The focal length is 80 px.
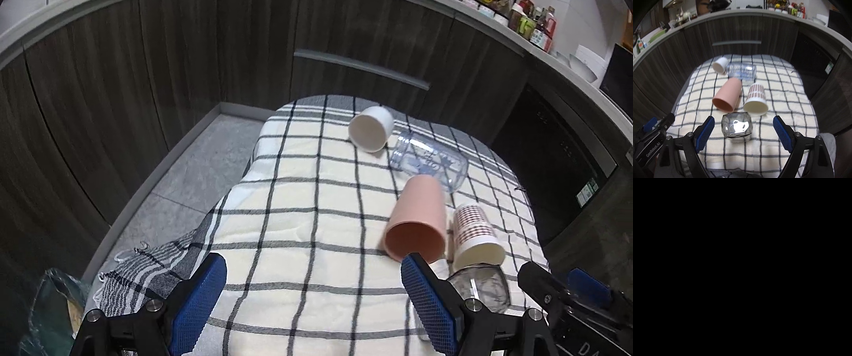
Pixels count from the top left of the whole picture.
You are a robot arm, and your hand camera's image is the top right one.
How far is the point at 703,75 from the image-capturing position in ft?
1.279

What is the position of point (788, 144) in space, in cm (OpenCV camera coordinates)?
(4.4, 5.0, 6.4)

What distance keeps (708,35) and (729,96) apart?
36.83 inches

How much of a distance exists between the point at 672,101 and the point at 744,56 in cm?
91.1

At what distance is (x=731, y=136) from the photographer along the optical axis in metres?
0.146

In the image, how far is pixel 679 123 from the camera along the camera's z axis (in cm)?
23.8

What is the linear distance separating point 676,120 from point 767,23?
1.028 metres

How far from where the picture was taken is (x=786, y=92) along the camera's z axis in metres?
0.311

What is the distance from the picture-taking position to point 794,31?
0.594 m

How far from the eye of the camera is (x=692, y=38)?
0.736 meters

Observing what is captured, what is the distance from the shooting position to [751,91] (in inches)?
9.99

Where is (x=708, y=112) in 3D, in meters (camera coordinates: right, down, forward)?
(-0.122, 0.062, 0.271)

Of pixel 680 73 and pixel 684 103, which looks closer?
pixel 684 103

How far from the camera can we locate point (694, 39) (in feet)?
2.467

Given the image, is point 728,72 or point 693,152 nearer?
point 693,152

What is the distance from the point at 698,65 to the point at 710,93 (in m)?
1.075

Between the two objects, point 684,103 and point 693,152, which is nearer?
point 693,152
